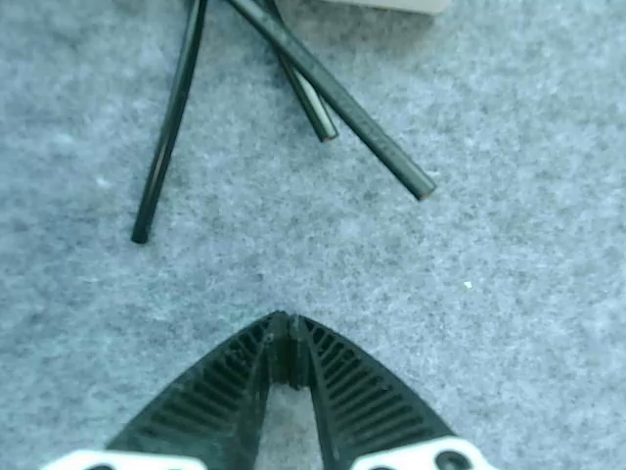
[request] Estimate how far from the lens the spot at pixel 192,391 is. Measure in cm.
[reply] 8.9cm
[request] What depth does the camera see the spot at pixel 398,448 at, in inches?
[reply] 3.0in
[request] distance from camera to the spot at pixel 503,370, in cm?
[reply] 13.0cm
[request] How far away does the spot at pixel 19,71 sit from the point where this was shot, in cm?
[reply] 11.3cm
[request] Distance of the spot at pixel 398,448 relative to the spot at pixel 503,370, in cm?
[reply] 6.6cm
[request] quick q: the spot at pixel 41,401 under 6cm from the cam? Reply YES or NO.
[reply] NO
